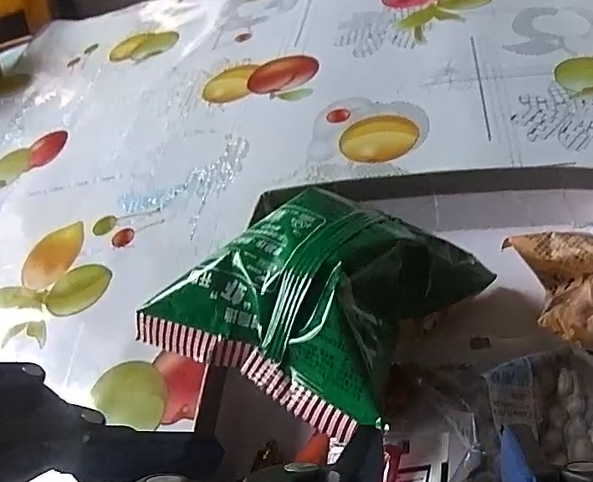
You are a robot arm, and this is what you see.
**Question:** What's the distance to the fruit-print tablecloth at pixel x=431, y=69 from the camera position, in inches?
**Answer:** Approximately 18.2 inches.

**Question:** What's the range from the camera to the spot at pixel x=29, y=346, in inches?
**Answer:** About 14.6 inches.

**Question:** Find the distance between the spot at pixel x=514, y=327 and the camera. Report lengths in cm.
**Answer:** About 27.3 centimeters from the camera.

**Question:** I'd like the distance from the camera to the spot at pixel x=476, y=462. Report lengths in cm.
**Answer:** 20.4 centimeters.

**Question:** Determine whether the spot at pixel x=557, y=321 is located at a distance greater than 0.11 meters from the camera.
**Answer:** yes

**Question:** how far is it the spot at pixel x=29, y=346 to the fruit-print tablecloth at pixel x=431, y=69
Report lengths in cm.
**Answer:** Best guess: 34.9 centimeters.

